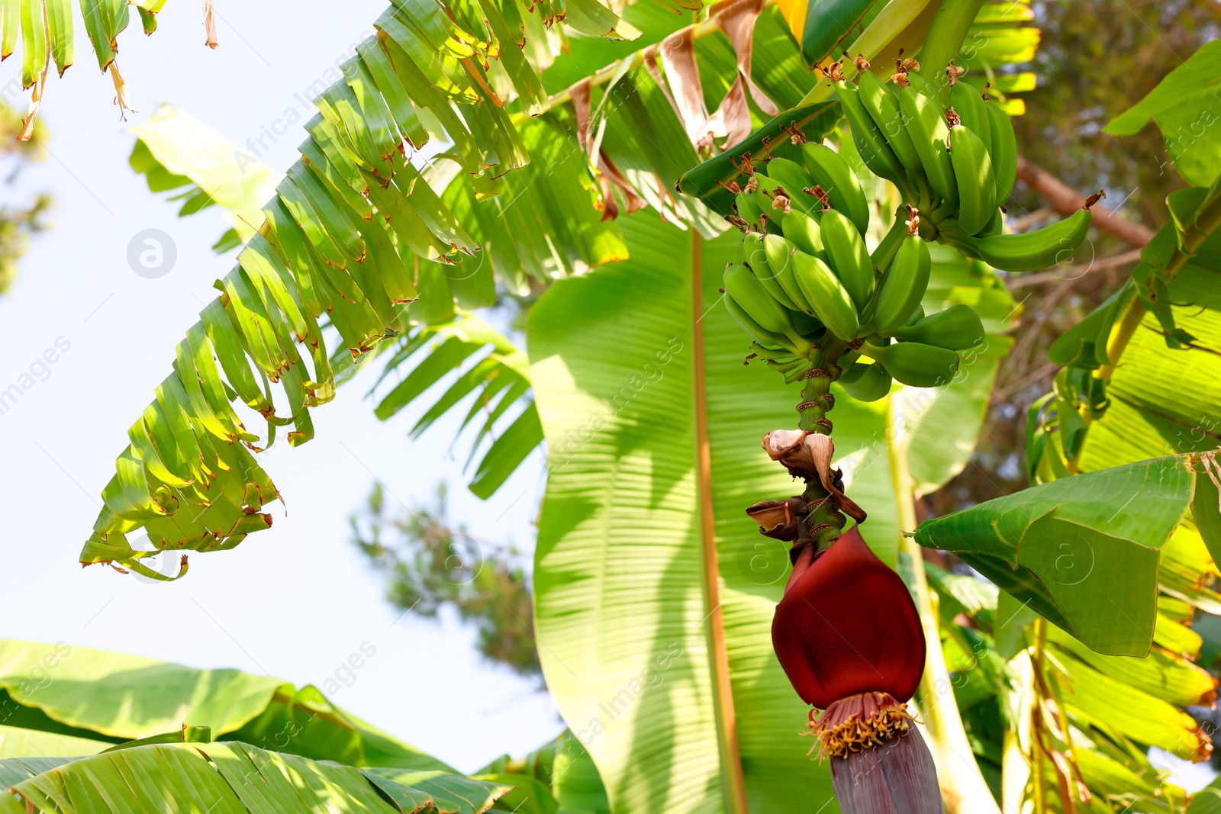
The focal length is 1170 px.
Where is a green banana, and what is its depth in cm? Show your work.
Pixel: (1029, 244)
Edge pixels: (951, 242), (1088, 231)
Apparent size = √((1088 − 951)² + (242 − 231)²) = 137 px
Physical size ≈ 11.1 cm
Depth = focal length × physical size ÷ apparent size = 1170 × 11.1 ÷ 137 = 94.8 cm
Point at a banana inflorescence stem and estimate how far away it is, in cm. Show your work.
Pixel: (817, 421)
Edge pixels: (815, 551), (832, 338)
Apparent size = √((832 − 815)² + (551 − 338)²) = 214 px
Physical size ≈ 15.7 cm
Depth = focal length × physical size ÷ apparent size = 1170 × 15.7 ÷ 214 = 85.8 cm
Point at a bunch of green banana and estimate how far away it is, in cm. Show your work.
Pixel: (839, 287)
Edge pixels: (742, 191), (946, 382)
Apparent size = √((946 − 742)² + (382 − 191)²) = 279 px
Physical size ≈ 22.5 cm
Depth = focal length × physical size ÷ apparent size = 1170 × 22.5 ÷ 279 = 94.4 cm
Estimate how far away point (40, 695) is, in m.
1.425
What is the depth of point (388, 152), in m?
1.032
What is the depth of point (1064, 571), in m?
0.797
